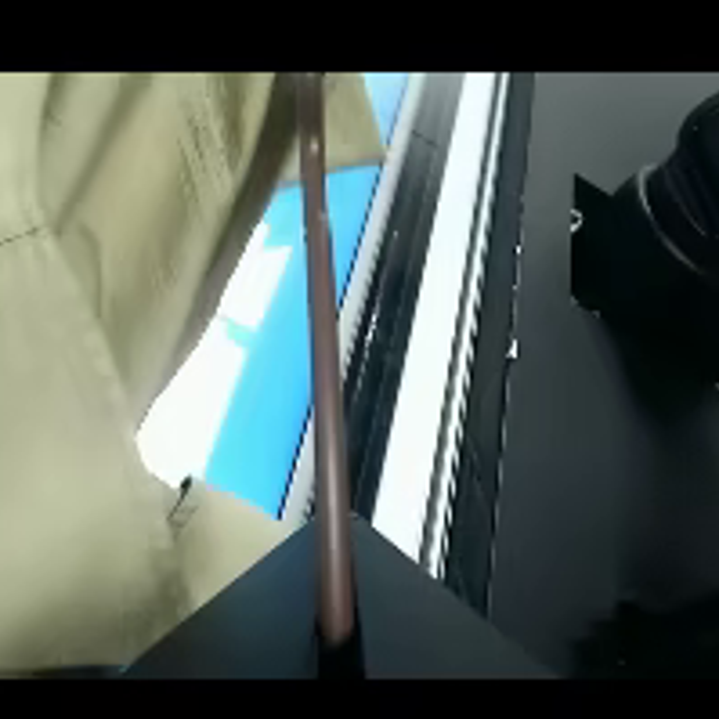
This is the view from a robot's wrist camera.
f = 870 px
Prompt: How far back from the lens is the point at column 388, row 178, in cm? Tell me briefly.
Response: The camera is separated from the point at column 388, row 178 by 54.4 cm.

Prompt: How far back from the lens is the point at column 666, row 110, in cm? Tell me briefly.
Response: The camera is separated from the point at column 666, row 110 by 82.5 cm.

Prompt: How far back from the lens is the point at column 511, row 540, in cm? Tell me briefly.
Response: The camera is separated from the point at column 511, row 540 by 41.9 cm.

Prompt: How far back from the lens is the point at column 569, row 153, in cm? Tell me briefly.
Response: The camera is separated from the point at column 569, row 153 by 67.6 cm.

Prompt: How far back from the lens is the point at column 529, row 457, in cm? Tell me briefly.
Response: The camera is separated from the point at column 529, row 457 by 45.9 cm.

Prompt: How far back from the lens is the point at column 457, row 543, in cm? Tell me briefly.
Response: The camera is separated from the point at column 457, row 543 by 40.3 cm.

